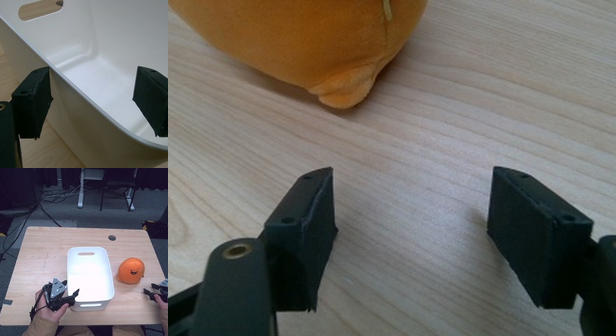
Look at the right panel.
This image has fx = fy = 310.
Roughly how much farther back than the point at x=583, y=286 is the orange toy seen at x=300, y=42, in mm? Answer in JSON.

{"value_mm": 37}

Roughly how much farther back than the point at x=559, y=203 is the point at x=441, y=231, in mm? Answer in JSON.

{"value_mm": 38}

Roughly how much farther back than the point at x=349, y=252 is the point at x=402, y=80, in mm? Answer in JSON.

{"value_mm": 43}

I want to know how far the orange toy seen at x=300, y=42 is from the point at x=349, y=252. (Unit: mm) Answer in JSON.

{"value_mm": 73}

